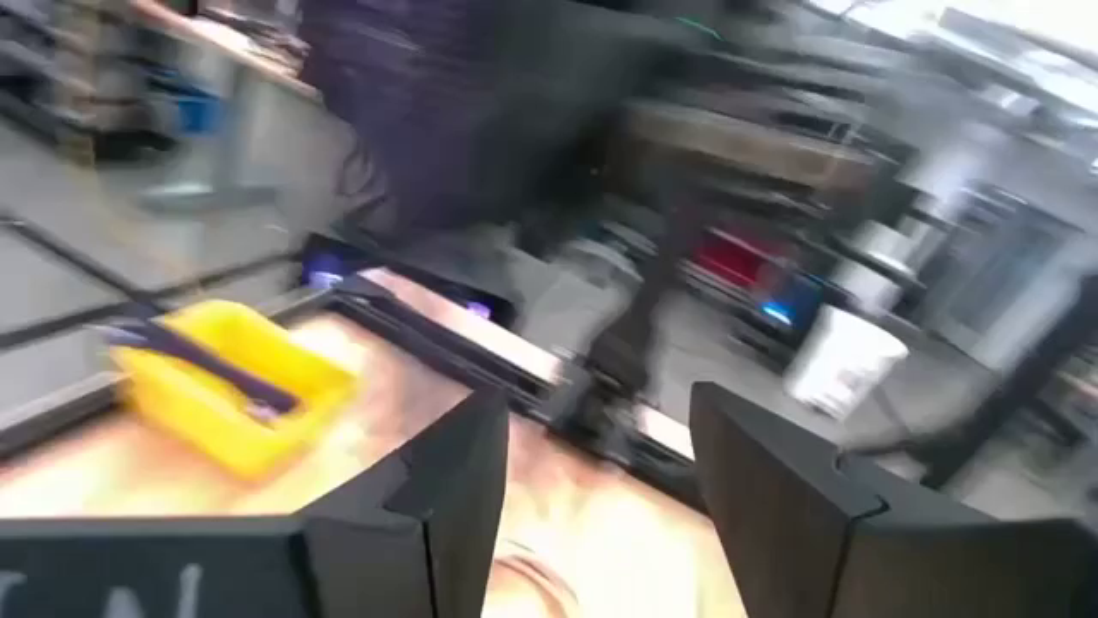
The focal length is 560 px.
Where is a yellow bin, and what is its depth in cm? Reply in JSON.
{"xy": [180, 395], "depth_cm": 43.7}
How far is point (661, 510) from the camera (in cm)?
66.4
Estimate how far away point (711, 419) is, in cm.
9.4
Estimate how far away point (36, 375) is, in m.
1.464
